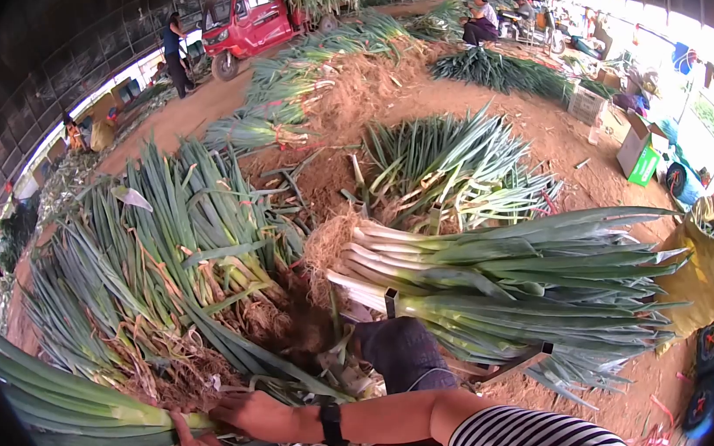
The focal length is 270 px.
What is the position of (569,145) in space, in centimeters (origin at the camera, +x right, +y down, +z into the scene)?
(159.1, -54.8, 147.4)

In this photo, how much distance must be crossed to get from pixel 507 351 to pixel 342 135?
1.59m

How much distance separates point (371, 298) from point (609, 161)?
81.17 inches

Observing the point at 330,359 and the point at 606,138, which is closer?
the point at 330,359

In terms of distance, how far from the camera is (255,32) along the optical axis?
2.74 metres

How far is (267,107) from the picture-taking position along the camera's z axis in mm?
1745

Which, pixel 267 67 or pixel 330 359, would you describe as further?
pixel 267 67

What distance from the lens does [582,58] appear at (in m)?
2.80

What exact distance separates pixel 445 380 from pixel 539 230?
1.194ft

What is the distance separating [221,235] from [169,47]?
11.595ft

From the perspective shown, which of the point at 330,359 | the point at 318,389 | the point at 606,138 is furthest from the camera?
the point at 606,138

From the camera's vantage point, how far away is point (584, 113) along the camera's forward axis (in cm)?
157.2

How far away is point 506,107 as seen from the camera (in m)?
1.76

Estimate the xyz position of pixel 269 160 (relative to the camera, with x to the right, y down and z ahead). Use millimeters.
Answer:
(-576, -399, 1654)

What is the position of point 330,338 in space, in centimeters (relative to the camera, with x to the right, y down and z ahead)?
(-9.1, 38.8, 83.7)

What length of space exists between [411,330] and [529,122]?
1919mm

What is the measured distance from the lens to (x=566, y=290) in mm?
441

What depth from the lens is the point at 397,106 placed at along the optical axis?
76.15 inches

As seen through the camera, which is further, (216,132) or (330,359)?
(216,132)

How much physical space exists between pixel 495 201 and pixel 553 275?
73.7 centimetres

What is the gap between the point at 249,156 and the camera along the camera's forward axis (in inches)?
68.13

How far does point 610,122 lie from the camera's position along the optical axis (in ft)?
5.16

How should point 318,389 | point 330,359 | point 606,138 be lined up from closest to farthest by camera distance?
point 318,389
point 330,359
point 606,138
